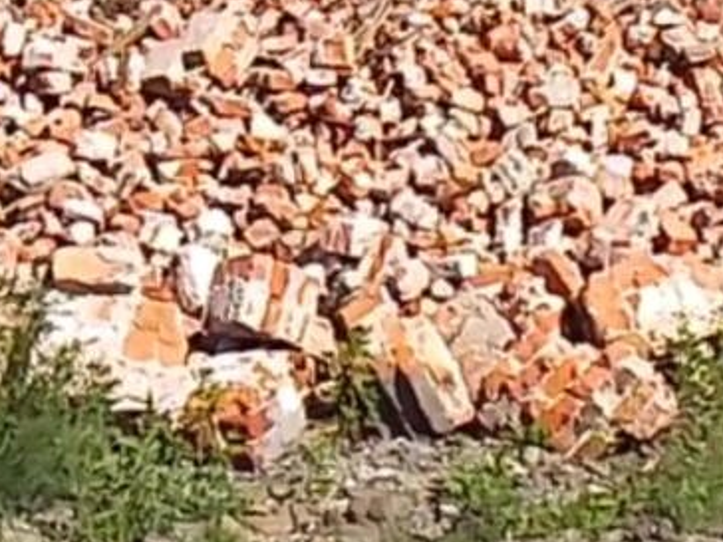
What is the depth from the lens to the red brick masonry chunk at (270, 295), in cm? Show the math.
Edge pixels: (206, 302), (319, 302)
Actual size across the view ≈ 35.6 cm
Size in the image = 319 - 206 = 113 px
Focal length ≈ 2070 px
Depth = focal length · actual size / size in the image = 2070 · 35.6 / 113 = 652.1 cm
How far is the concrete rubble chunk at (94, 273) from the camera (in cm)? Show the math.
Edge pixels: (48, 268), (143, 271)
Actual size across the view ≈ 31.3 cm
Size in the image = √((143 - 48)² + (271 - 268)²) = 95 px
Depth = focal length · actual size / size in the image = 2070 · 31.3 / 95 = 682.0 cm
